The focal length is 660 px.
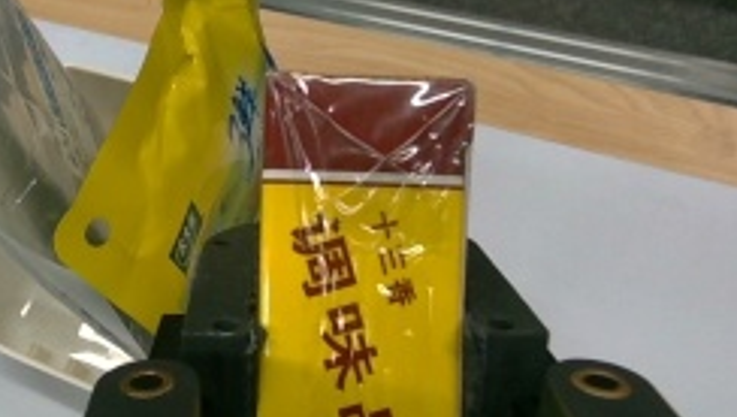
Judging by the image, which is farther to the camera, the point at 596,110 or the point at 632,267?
the point at 596,110

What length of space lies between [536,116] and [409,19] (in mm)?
918

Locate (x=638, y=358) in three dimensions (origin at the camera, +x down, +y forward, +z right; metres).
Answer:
(0.074, 0.340, 0.131)

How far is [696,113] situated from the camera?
1.444 feet

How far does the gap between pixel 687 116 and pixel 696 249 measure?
0.107 meters

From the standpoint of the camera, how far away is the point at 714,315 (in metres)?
0.351

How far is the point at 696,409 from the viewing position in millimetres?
328

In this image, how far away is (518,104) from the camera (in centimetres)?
44.6

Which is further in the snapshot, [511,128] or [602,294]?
[511,128]

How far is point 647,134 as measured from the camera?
43.2 cm

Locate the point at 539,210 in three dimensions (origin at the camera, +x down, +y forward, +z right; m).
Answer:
(0.001, 0.383, 0.093)

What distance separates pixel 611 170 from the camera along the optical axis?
0.395 metres

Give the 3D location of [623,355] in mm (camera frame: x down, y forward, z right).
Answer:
(73, 341, 124)

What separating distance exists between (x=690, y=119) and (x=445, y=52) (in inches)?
6.20

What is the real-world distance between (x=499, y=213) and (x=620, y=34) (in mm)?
1024

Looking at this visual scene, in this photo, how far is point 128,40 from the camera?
46.0cm

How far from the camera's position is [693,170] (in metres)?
0.418

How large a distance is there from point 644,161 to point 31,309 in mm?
372

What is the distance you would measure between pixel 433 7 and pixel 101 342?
1138 millimetres

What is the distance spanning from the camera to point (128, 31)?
1.592 feet
